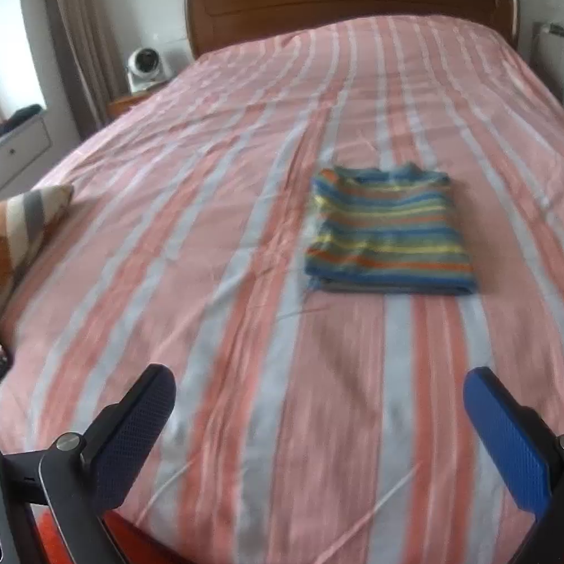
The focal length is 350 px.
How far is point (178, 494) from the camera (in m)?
0.22
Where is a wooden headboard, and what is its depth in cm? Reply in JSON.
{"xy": [238, 4], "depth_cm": 136.6}
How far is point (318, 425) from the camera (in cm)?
26.0
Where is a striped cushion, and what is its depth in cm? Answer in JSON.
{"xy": [23, 221], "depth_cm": 43.0}
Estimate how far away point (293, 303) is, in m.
0.35
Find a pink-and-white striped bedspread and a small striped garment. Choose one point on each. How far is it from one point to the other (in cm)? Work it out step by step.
Pink-and-white striped bedspread: pixel (319, 458), depth: about 24.1 cm
Small striped garment: pixel (387, 231), depth: about 40.6 cm
Offset across the image: about 21.0 cm
Depth offset = 40.6 - 24.1 = 16.5 cm
Straight-line distance = sqrt(offset across the image^2 + depth offset^2) = sqrt(21.0^2 + 16.5^2) = 26.7 cm
